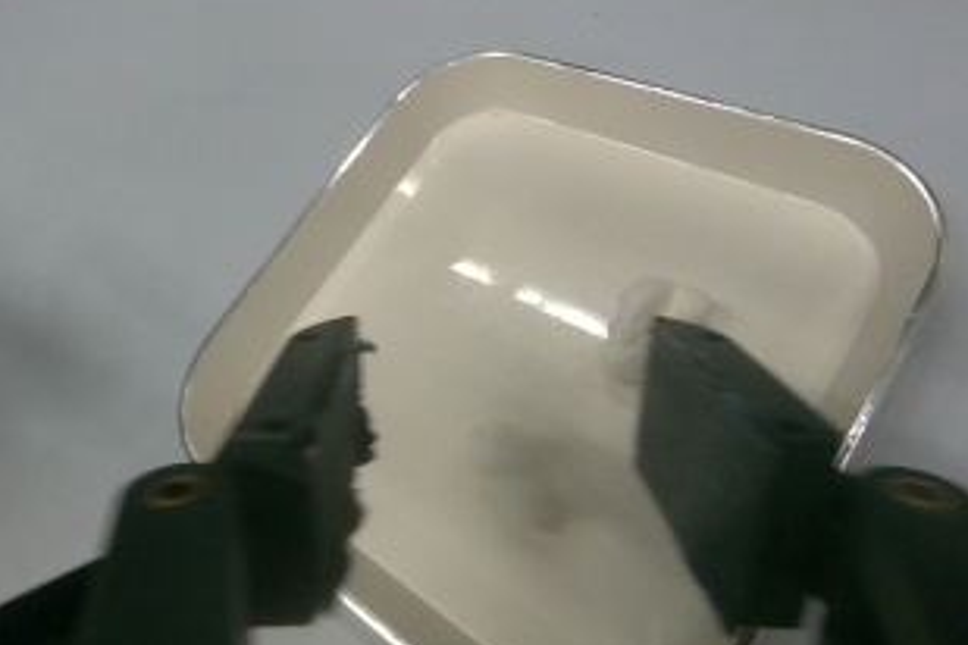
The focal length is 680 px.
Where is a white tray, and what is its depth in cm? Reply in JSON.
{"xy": [549, 183], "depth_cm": 20.0}
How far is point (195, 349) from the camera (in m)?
0.219
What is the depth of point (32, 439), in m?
0.224
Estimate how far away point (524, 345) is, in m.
0.179
